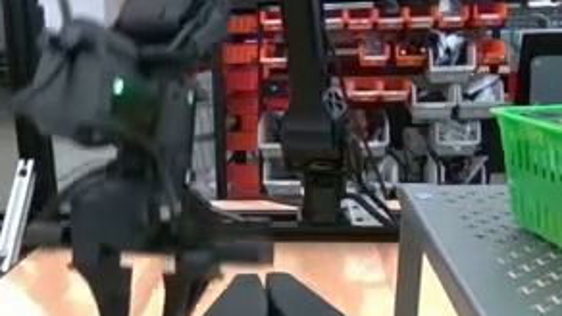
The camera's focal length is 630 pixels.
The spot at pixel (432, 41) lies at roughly 7.3 ft from the camera.
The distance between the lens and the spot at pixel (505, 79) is 7.5 ft.
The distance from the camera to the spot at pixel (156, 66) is 1.4 ft.
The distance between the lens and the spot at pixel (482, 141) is 7.5 ft.
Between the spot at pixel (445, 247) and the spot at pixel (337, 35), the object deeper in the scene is the spot at pixel (337, 35).
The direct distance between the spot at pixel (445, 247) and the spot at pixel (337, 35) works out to 6.8 ft.
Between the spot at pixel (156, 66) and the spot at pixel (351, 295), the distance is 1.0 ft.
